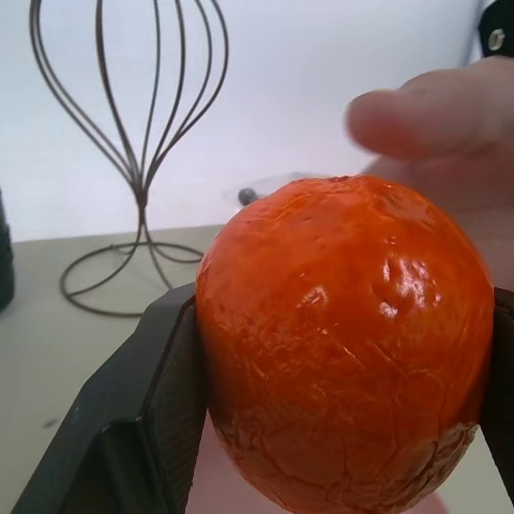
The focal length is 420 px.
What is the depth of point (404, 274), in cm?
6.8
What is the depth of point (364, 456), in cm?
6.9
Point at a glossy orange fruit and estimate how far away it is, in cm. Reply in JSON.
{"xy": [345, 297], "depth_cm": 6.7}
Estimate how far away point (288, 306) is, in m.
0.068
